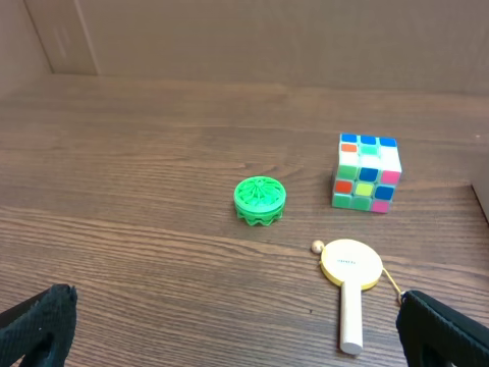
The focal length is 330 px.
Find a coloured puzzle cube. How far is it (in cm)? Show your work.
Location: (368, 167)
Edges: (363, 210), (372, 136)
Span in the image = sqrt((372 - 363)^2 + (210 - 136)^2) = 75 px
Physical span ≈ 7.6 cm
Distance = focal length * physical span / span in the image = 330 * 7.6 / 75 = 33.4 cm
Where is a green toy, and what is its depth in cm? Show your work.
Location: (260, 193)
Edges: (234, 201), (284, 201)
Span in the image = 284 - 234 = 50 px
Physical span ≈ 4.8 cm
Distance = focal length * physical span / span in the image = 330 * 4.8 / 50 = 31.7 cm
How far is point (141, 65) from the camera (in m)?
0.636
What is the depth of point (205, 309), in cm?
26.1
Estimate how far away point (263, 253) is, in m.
0.303
